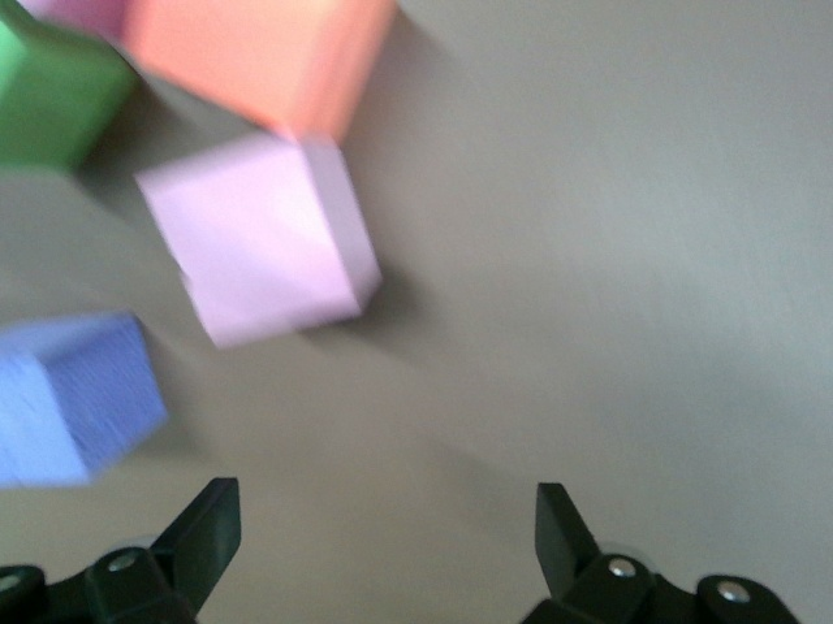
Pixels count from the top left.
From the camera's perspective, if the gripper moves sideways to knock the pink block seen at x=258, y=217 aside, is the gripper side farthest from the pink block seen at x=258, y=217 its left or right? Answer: right
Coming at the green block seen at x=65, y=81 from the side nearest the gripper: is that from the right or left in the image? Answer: right
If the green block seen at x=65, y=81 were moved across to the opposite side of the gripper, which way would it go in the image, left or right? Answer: right
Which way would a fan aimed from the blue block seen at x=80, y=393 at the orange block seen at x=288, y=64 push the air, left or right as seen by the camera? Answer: right
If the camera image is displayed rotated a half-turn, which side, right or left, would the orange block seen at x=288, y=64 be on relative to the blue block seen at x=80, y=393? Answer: left
